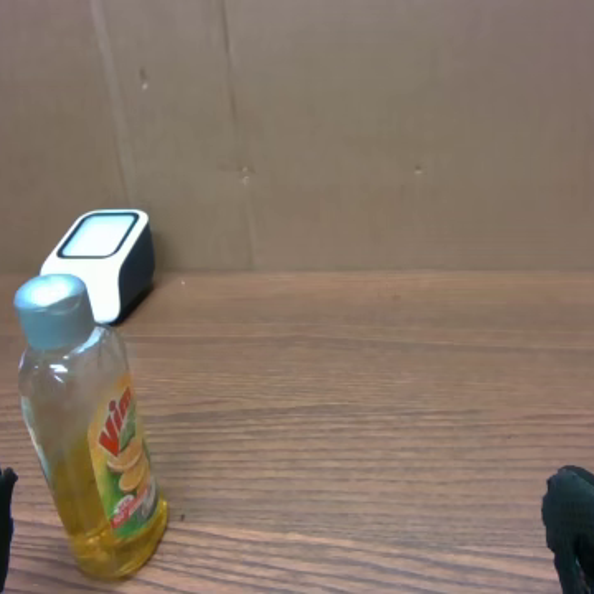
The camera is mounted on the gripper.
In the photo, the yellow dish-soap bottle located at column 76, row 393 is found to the left of the gripper.
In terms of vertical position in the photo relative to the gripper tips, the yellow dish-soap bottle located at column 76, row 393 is further up.
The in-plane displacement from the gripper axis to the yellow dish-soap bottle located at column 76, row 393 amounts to 10.0cm to the left and 7.3cm down.
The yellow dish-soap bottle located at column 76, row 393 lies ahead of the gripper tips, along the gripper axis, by 13.3cm.
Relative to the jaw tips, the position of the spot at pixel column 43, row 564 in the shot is lower.
